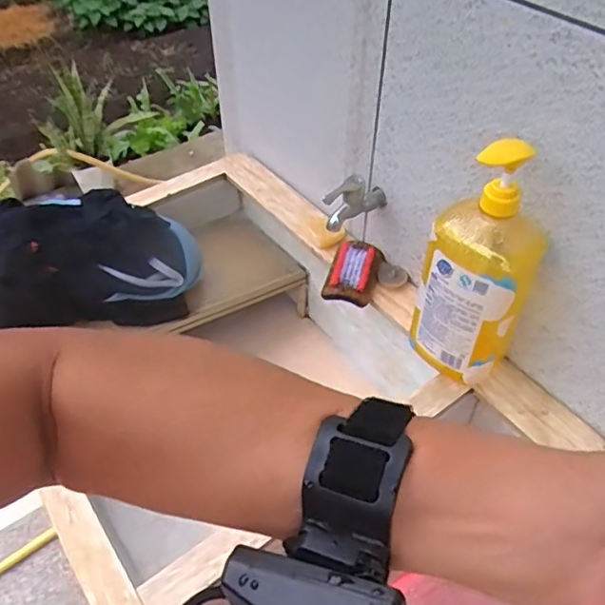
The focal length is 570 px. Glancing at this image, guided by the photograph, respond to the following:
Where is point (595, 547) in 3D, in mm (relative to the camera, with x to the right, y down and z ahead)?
(101, 85, 197)

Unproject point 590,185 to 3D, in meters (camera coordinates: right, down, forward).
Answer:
(0.262, -0.107, 0.520)

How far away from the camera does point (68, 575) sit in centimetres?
127.4

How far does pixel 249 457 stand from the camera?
0.222m

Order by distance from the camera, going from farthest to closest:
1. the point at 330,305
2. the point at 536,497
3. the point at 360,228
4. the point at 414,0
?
the point at 330,305, the point at 360,228, the point at 414,0, the point at 536,497

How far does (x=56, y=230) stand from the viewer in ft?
2.410

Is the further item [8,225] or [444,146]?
[8,225]

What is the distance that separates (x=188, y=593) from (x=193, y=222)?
0.637 metres

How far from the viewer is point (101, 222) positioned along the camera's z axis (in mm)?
759

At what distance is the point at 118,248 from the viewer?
30.30 inches

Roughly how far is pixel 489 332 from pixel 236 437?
442 millimetres

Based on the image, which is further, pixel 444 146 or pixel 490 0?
pixel 444 146

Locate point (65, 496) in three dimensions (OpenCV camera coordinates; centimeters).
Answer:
(-23.9, 19.5, 57.7)

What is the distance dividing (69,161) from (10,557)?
1341mm

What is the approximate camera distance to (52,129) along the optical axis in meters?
2.055

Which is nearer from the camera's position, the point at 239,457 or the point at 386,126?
the point at 239,457

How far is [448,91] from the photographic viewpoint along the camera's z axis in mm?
605

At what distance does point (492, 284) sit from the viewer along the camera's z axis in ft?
1.836

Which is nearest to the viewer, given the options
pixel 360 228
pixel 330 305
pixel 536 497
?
pixel 536 497

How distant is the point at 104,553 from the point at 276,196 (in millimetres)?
585

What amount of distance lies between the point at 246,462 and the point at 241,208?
0.866 meters

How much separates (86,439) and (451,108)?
52.1 centimetres

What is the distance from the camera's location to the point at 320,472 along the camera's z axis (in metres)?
0.217
